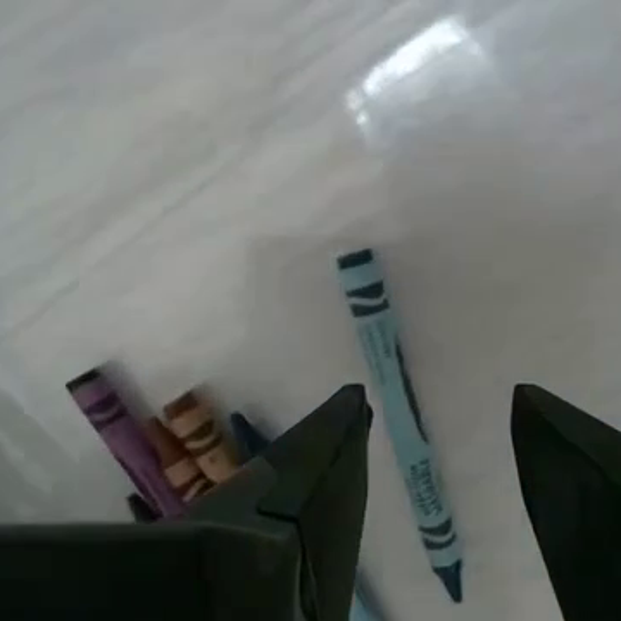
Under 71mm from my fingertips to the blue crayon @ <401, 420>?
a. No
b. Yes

b. Yes

